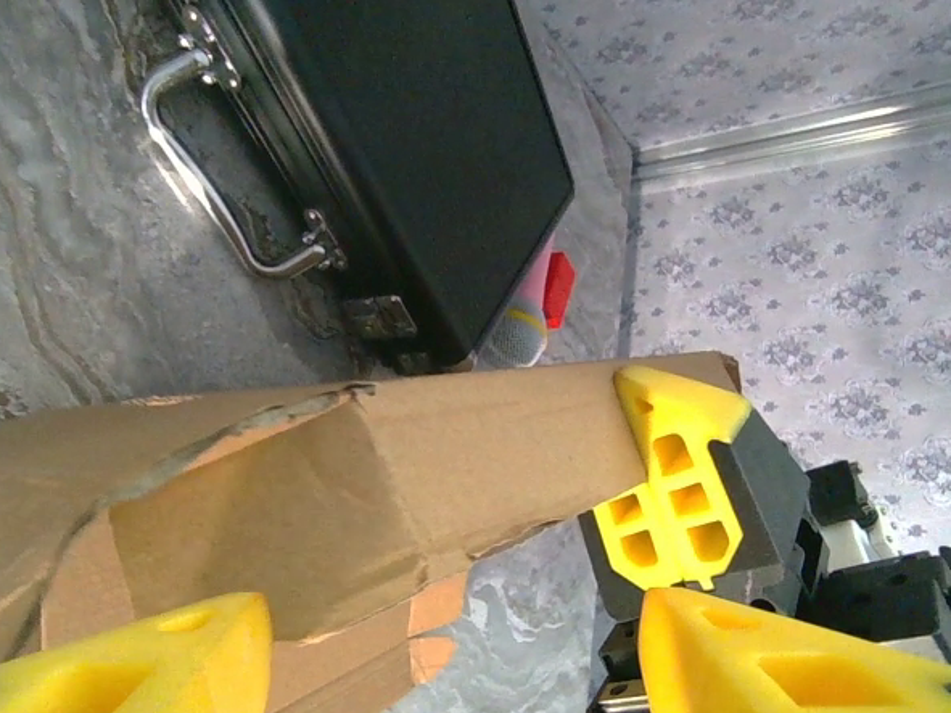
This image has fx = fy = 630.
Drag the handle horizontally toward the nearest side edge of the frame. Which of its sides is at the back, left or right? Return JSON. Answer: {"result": "right"}
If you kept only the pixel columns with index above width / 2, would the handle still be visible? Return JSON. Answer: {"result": "no"}
